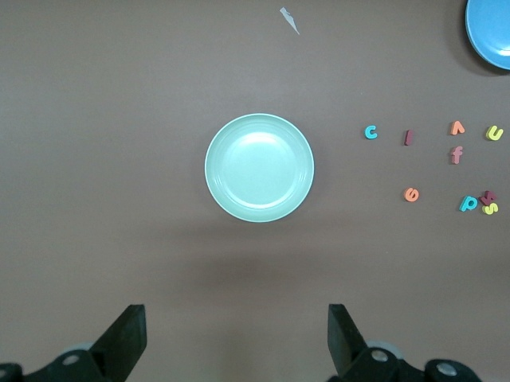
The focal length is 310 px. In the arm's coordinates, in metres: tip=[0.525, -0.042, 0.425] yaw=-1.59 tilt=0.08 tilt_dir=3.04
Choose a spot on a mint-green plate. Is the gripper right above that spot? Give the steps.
Mint-green plate: pixel (259, 158)
Going straight down, the gripper lands at: (253, 189)
Error right in the image ~ 0.011 m
Error up in the image ~ 0.056 m
Image right, in the arm's axes = (cos(yaw), sin(yaw)) = (cos(-1.59), sin(-1.59)) = (-0.019, -1.000)
Image up, in the arm's axes = (-sin(yaw), cos(yaw)) = (1.000, -0.019)
Move = error right * image right + error up * image up = 0.011 * (-0.019, -1.000) + 0.056 * (1.000, -0.019) = (0.056, -0.012) m
New position = tip + move = (0.525, -0.042) + (0.056, -0.012) = (0.581, -0.054) m
Length of the move = sqrt(0.056**2 + (-0.012)**2) = 0.057 m
Lined up (within 0.02 m)? 0.057 >= 0.02, so no
